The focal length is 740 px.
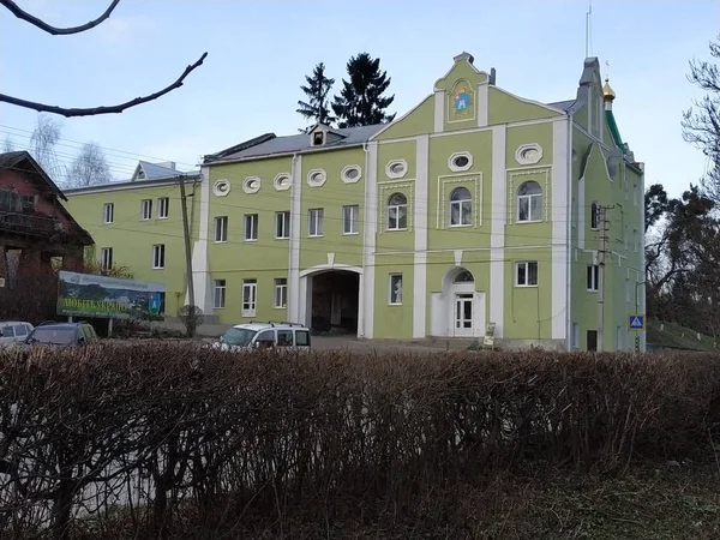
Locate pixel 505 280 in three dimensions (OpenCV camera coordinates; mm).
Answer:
(6854, 479, 35000)

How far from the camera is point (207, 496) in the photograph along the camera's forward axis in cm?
509

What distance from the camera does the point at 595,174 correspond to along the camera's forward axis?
1471 inches

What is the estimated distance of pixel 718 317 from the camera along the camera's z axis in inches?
658

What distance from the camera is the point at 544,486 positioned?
734cm

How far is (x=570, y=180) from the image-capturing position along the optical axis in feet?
112

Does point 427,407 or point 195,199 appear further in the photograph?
point 195,199

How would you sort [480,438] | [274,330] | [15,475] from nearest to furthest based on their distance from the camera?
1. [15,475]
2. [480,438]
3. [274,330]

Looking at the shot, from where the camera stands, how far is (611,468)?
807 cm

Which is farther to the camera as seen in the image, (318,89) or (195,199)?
(318,89)

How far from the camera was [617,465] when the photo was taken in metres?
8.20

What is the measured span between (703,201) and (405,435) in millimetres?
12337

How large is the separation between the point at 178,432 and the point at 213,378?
1.34 feet

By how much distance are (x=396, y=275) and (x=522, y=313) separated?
6963 millimetres

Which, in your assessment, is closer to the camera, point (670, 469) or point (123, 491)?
point (123, 491)

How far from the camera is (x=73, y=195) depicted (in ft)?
165

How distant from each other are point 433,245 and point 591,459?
29.1 meters

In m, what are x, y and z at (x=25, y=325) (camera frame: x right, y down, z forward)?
(-11.21, 1.87, 24.98)

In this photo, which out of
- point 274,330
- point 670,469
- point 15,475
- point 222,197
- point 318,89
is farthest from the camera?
point 318,89

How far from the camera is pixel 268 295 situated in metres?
41.7

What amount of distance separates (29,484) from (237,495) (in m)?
1.52

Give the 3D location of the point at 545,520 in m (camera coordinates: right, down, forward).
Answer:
(1.60, 2.16, 6.44)

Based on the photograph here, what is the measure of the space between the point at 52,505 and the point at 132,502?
589 millimetres
